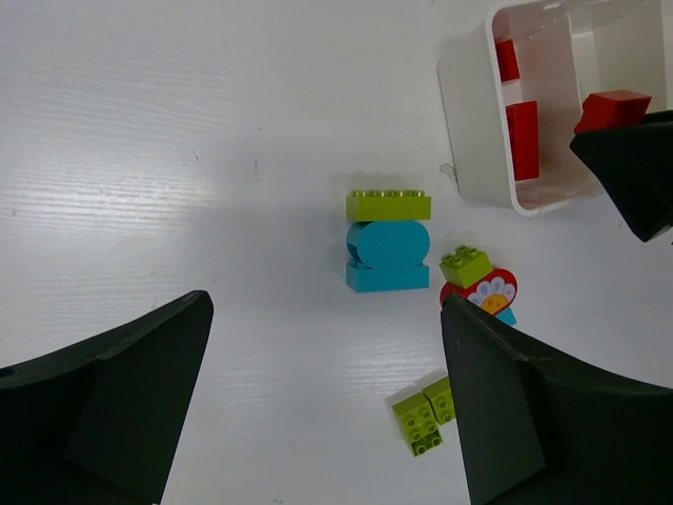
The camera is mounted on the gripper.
**Question:** If paint floods the photo upward from the bottom, does the lime green lego at column 365, row 205 stay clear of it longer than the lime brick at column 437, row 394?
**Answer:** yes

**Question:** If the photo is revealed on screen with an upward wipe, which of the lime brick at column 437, row 394 or the lime green lego at column 365, row 205 shows up first?
**Answer:** the lime brick

